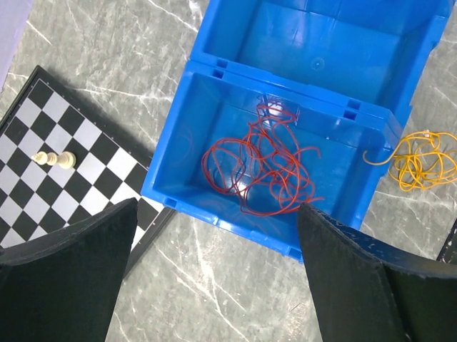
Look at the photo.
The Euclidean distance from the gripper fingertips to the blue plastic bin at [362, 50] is 33.1 cm.
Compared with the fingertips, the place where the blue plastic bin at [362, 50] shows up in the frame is higher.
